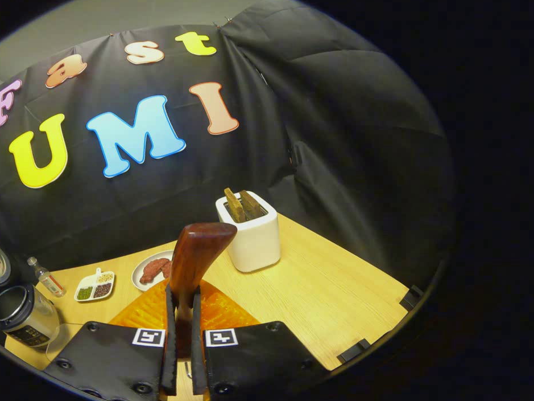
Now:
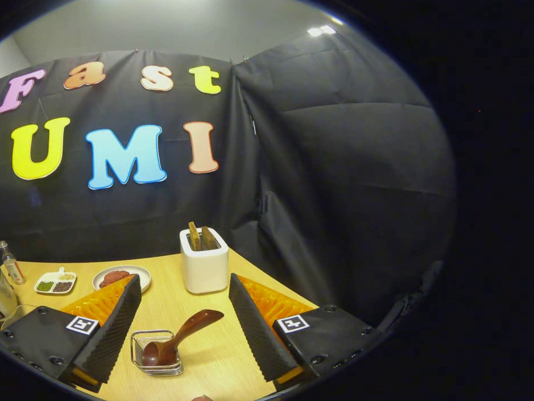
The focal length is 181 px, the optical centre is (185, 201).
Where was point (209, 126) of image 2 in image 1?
[216, 85]
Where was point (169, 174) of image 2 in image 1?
[187, 141]
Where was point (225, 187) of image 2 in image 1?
[251, 144]
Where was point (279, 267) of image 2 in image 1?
[324, 222]
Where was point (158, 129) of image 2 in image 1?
[162, 98]
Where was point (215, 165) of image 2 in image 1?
[235, 123]
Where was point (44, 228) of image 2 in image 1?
[71, 229]
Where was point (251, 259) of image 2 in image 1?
[296, 218]
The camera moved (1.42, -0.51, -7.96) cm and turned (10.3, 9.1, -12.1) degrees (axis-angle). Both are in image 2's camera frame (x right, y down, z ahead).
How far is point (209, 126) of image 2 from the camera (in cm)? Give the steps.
In image 1: (216, 85)
Lens distortion: too large to triangulate
Depth ~ 93.4 cm
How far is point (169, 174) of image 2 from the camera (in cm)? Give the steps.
In image 1: (187, 141)
Lens distortion: too large to triangulate
Depth ~ 89.1 cm
